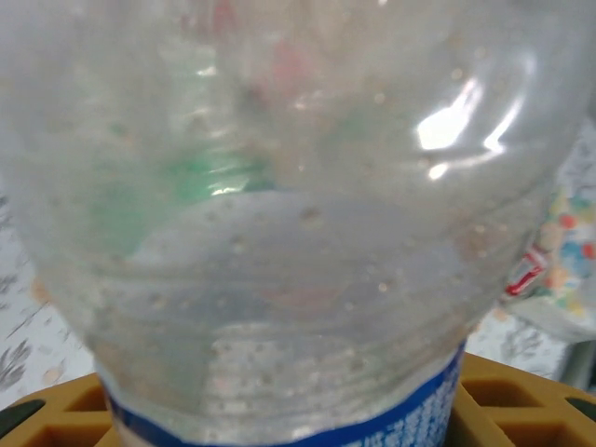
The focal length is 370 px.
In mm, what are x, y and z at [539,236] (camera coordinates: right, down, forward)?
(249, 13, 369)

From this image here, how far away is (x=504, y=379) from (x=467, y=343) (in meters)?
0.32

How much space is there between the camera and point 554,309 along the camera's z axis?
0.34 meters

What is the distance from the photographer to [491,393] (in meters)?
0.07

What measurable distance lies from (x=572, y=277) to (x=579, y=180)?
217 mm

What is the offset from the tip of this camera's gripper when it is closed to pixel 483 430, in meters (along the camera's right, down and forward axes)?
(0.026, -0.004, -0.040)

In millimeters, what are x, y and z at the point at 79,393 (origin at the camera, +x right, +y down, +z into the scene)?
(-39, 31, 67)

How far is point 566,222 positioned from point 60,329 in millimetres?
461

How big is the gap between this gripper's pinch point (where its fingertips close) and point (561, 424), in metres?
0.05

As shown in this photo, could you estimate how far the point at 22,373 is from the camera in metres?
0.25

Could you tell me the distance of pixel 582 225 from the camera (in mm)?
364

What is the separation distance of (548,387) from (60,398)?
0.288 ft

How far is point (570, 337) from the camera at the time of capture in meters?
0.37

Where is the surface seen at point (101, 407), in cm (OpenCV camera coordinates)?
(-3.8, 3.6, 7.1)

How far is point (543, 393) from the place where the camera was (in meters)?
0.06

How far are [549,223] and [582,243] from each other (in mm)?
33

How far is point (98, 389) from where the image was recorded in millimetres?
70

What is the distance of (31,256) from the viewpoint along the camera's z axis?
273 mm

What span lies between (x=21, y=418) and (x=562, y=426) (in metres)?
0.09

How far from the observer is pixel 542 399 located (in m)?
0.06
